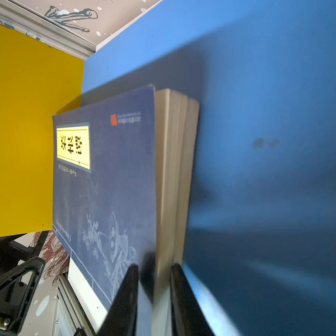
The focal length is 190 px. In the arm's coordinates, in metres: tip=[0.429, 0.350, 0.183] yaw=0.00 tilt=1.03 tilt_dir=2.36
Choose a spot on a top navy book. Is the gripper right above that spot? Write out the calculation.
Top navy book: at (107, 174)
Going straight down, the gripper lands at: (151, 272)
Gap right in the picture: about -0.030 m
Gap up in the picture: about 0.049 m
Picture right, in the arm's axes = (cos(yaw), sin(yaw)) = (cos(0.00), sin(0.00)) = (1.000, 0.000)
Picture up, in the arm's axes = (-sin(yaw), cos(yaw)) = (0.000, 1.000)
Move = gap right * picture right + gap up * picture up = -0.030 * (1.000, 0.000) + 0.049 * (0.000, 1.000) = (-0.030, 0.049) m
Target = tip + move = (0.429, 0.350) + (-0.030, 0.049) = (0.399, 0.399) m
Length of the move = sqrt((-0.030)^2 + 0.049^2) = 0.057 m
Lined up (within 0.02 m)? 0.057 >= 0.02, so no
